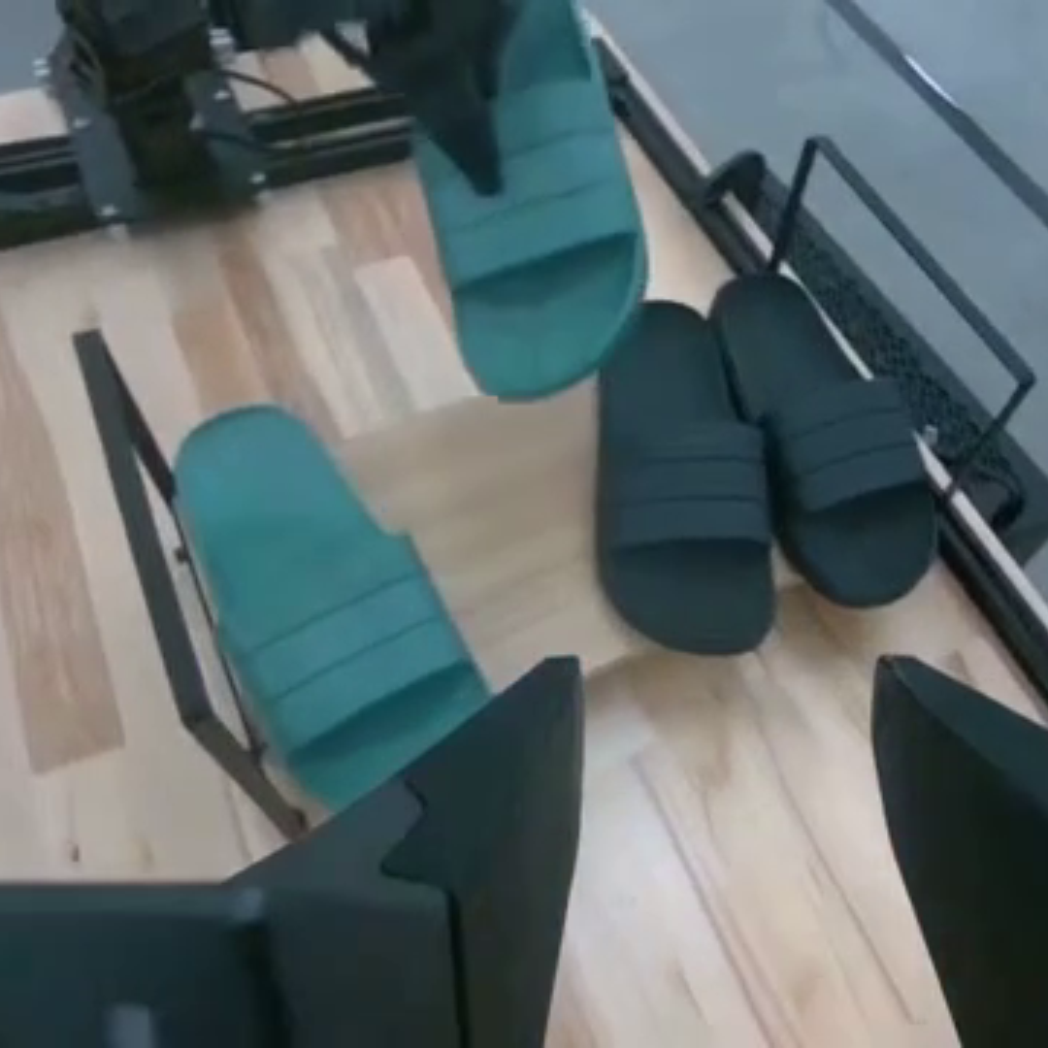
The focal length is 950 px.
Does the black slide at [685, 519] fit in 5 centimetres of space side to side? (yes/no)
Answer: No.
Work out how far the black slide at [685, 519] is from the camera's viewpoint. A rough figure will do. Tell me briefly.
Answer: Maybe 50 centimetres.
